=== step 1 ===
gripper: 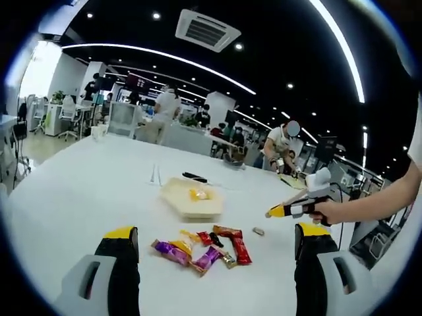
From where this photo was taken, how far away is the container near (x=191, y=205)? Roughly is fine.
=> 426 mm
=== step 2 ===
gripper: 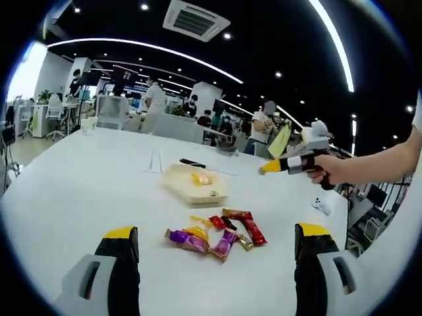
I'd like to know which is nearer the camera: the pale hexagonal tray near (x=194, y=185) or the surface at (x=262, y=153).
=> the pale hexagonal tray near (x=194, y=185)
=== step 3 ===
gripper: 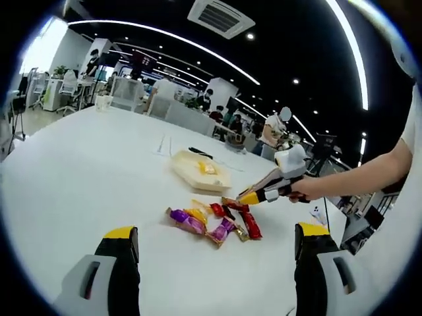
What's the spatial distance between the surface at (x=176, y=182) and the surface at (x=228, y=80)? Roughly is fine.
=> 5955 mm
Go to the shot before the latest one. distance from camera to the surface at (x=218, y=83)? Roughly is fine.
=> 5189 mm
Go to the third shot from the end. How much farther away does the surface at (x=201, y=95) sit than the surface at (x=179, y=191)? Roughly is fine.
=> 5139 mm
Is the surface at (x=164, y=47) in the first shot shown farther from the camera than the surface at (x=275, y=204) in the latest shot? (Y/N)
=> Y
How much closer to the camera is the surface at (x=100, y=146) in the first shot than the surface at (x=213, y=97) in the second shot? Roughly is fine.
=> 4678 mm
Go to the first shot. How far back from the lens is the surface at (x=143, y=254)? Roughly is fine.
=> 199 mm
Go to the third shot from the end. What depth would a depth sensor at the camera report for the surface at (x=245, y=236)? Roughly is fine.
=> 360 mm
